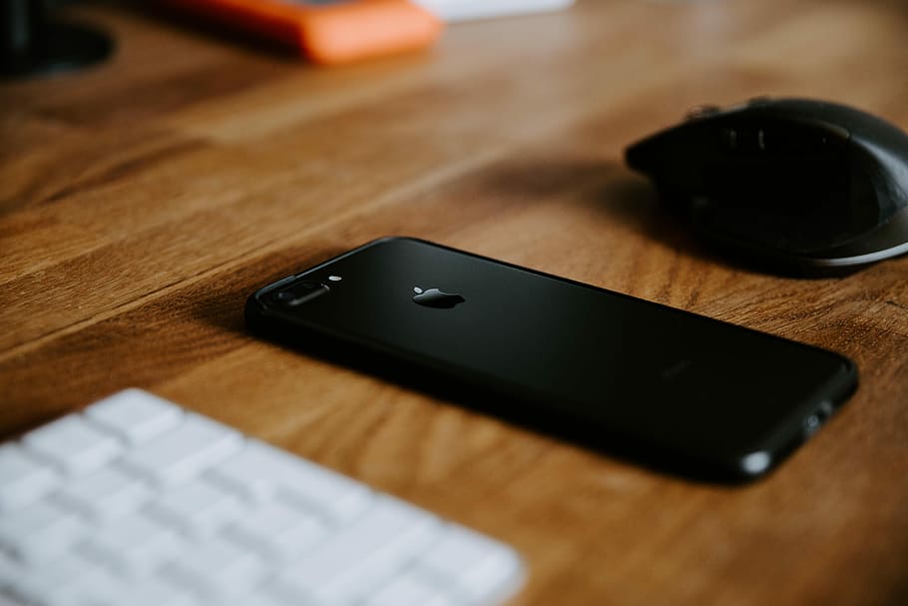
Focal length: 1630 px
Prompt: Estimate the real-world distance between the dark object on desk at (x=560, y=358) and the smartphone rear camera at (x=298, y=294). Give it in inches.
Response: 3.2 in

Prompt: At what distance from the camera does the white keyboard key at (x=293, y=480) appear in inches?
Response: 15.0 in

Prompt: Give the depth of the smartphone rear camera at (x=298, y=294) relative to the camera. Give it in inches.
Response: 18.1 in

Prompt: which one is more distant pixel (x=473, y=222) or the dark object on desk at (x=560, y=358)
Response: pixel (x=473, y=222)

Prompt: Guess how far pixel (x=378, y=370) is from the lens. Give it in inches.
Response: 17.3 in

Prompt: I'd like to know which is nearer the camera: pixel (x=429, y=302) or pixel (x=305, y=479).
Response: pixel (x=305, y=479)

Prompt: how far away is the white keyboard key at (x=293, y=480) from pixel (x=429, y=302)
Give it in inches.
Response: 3.8 in

